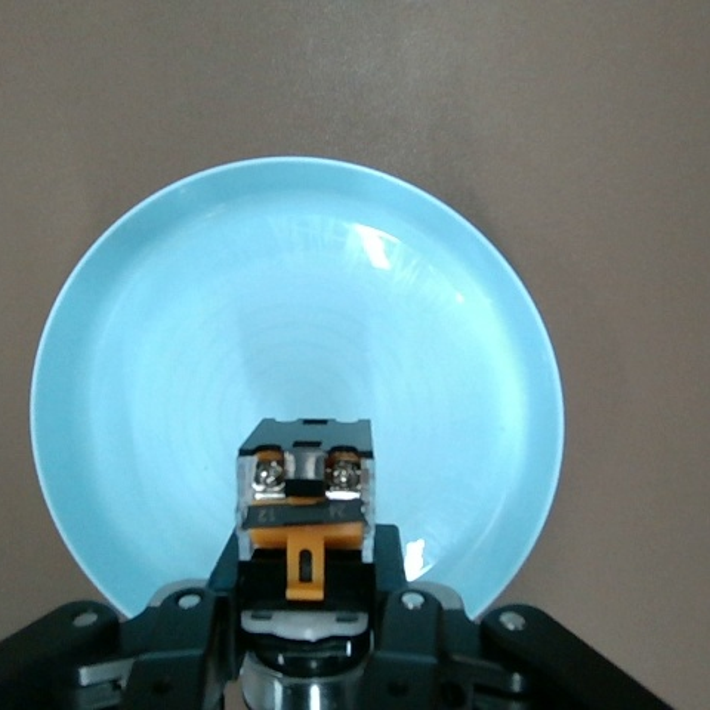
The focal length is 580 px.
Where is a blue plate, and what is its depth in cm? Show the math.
Location: (275, 287)
Opposite edges: (33, 386), (559, 386)
Span in the image = 559 − 33 = 526 px
Real span ≈ 18.2 cm
Distance from the camera = focal length × real span ÷ span in the image = 580 × 18.2 ÷ 526 = 20.1 cm
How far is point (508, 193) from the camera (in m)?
0.20
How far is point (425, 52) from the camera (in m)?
0.20
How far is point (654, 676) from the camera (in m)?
0.23
